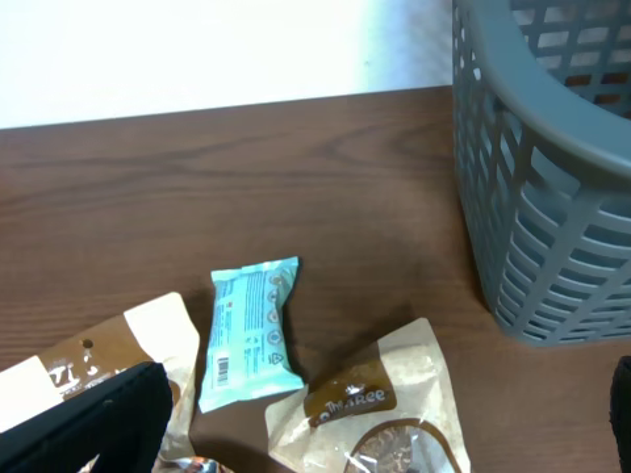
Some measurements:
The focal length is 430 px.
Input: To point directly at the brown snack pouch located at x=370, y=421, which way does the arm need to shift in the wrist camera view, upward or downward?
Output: down
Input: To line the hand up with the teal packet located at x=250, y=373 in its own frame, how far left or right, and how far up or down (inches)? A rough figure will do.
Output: 4 inches to the left, then 7 inches down
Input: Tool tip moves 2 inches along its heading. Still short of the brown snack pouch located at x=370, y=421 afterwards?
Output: yes
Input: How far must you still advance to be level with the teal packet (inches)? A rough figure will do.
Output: 7 inches
